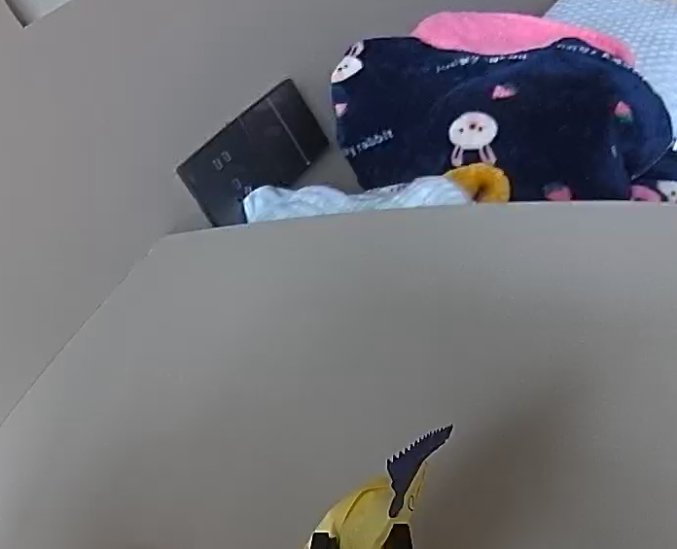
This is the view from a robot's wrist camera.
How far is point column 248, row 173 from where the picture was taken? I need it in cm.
The camera is 55.8 cm from point column 248, row 173.
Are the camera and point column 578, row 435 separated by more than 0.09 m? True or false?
True.
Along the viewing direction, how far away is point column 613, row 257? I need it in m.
Somewhere near 0.234 m.
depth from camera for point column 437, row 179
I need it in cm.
Maybe 41.0 cm.
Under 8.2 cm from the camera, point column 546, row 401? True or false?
False.
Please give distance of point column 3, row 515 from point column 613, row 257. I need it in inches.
I get 13.7 in.
